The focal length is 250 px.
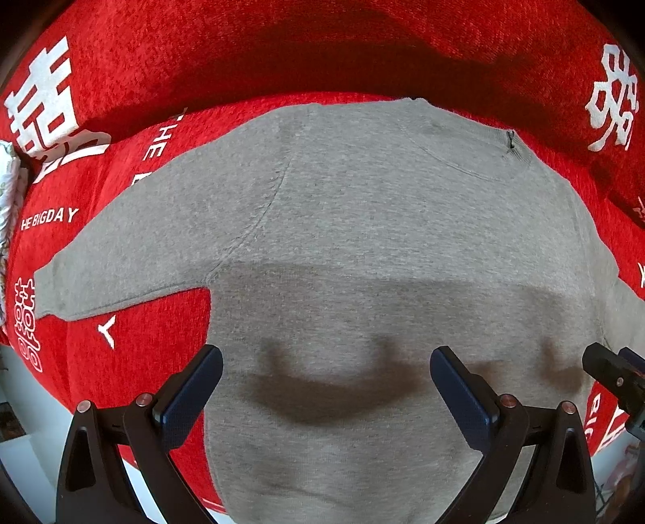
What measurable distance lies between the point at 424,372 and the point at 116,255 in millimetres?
361

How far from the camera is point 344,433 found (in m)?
0.158

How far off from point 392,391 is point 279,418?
0.089m

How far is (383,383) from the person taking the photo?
17.0 centimetres

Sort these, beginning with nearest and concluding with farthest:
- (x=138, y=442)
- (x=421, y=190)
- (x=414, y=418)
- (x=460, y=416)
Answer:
(x=138, y=442), (x=460, y=416), (x=414, y=418), (x=421, y=190)

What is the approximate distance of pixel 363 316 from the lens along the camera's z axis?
189 millimetres

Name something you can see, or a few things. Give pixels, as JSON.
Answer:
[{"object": "red blanket", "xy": [133, 363]}, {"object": "grey sweater", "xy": [363, 226]}]

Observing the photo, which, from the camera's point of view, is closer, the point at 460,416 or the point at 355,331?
the point at 460,416

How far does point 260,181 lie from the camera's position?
24.4 centimetres

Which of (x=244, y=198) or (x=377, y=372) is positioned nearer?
(x=377, y=372)

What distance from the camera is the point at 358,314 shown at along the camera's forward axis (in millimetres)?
189

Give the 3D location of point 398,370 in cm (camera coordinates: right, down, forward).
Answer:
(6.0, 7.7, 17.3)

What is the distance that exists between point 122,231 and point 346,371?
314 millimetres

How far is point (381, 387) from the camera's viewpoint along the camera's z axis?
0.169 meters

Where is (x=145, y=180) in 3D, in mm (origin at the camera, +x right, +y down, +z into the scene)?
(-239, -122, 266)

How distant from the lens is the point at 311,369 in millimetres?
177

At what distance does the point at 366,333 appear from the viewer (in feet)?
0.603

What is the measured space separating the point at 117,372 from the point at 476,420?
0.344 metres
